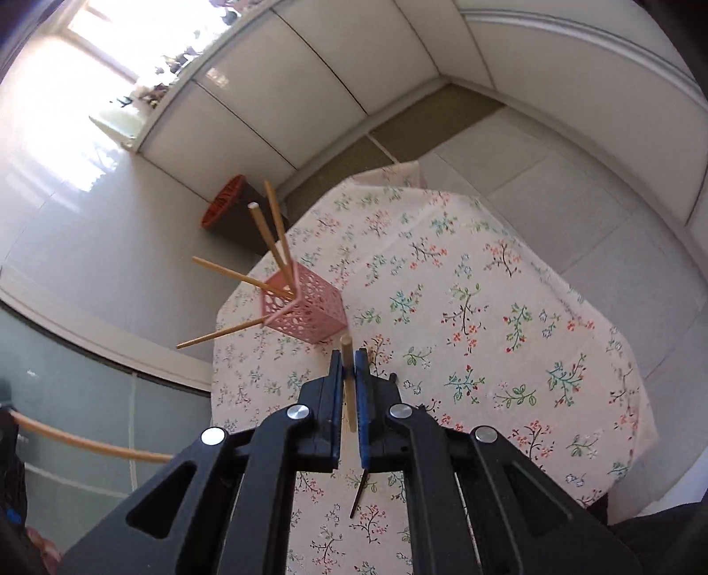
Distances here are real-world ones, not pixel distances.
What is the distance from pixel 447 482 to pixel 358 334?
1.048ft

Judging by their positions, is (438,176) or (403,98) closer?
(438,176)

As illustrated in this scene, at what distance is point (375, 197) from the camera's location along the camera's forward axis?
455 mm

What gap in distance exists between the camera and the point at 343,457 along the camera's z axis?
0.299m

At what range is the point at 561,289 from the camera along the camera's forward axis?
0.836ft

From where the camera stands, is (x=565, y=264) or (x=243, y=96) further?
(x=243, y=96)

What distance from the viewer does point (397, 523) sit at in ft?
0.726

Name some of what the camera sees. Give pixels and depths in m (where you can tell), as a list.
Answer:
- pink lattice holder [305,310]: 0.334 m
- floral-clothed table [509,274]: 0.275 m
- light wooden chopstick [348,389]

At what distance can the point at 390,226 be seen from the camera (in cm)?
42.2

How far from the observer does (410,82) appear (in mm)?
901

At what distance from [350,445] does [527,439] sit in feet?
0.684

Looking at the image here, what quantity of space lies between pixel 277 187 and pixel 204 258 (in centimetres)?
49.4

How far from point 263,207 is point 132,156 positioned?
2.156ft

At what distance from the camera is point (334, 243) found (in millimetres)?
471

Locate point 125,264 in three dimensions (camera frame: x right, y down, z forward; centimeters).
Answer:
(-66.0, -8.2, 59.9)

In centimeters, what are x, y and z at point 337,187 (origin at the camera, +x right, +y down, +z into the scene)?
(-2.3, -20.9, 51.7)

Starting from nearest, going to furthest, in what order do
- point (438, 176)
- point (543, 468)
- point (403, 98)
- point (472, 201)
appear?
point (543, 468), point (472, 201), point (438, 176), point (403, 98)

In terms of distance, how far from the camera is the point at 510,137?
25.30 inches
